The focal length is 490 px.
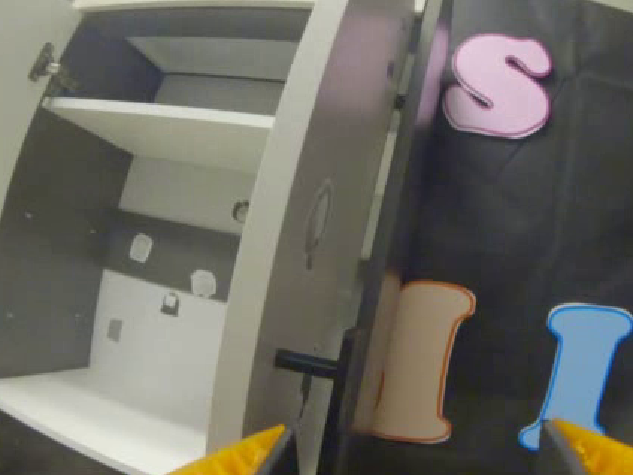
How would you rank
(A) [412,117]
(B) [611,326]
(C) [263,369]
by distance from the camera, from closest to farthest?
(C) [263,369] → (A) [412,117] → (B) [611,326]

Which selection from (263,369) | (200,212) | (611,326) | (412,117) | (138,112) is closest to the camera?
(263,369)

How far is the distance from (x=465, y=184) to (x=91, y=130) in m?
0.600

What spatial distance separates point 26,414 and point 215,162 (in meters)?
0.503

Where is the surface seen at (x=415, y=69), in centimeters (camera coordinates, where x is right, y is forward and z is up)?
(9.0, 42.4, 18.3)

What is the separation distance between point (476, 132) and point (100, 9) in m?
0.608

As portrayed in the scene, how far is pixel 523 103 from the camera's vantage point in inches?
27.45

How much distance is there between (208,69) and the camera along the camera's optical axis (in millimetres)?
734

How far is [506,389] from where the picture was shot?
0.673m

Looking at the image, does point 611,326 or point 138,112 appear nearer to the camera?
point 138,112

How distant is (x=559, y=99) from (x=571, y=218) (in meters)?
0.235

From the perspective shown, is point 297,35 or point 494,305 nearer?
point 297,35

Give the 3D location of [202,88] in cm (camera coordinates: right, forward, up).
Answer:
(-20.5, 77.1, 28.3)

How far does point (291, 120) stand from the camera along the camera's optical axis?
188mm

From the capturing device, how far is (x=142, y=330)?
78.1 centimetres

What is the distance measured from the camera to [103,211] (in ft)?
2.538

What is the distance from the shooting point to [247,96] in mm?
749

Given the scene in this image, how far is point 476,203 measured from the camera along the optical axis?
2.317ft

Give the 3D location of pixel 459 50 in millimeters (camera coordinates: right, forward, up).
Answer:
(231, 732, 366)

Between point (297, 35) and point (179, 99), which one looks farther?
point (179, 99)

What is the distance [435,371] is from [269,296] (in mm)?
593

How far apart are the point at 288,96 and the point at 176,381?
0.698 m

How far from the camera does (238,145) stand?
59.1 centimetres
